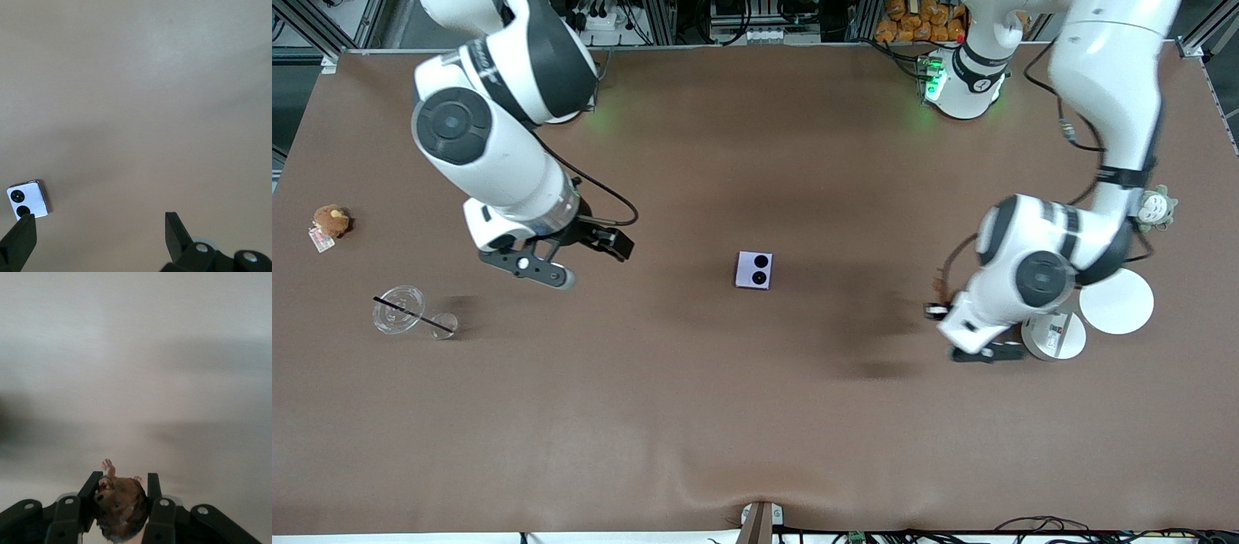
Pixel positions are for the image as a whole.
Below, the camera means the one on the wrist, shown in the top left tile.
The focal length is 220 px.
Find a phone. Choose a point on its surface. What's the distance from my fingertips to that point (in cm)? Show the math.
Where the fingertips would meet: pixel (100, 216), depth ≈ 16.4 cm
Phone: pixel (28, 199), depth ≈ 48.9 cm
Forward = object depth - fingertip depth = 48.9 - 16.4 = 32.5 cm
Right of the fingertips ≈ -18.5 cm
Down from the fingertips ≈ 8.1 cm
Straight-line distance = sqrt(forward^2 + right^2 + down^2) = sqrt(32.5^2 + (-18.5)^2 + 8.1^2) = 38.3 cm
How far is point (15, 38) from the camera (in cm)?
43.9
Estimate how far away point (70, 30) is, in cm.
43.6
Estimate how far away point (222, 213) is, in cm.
51.3
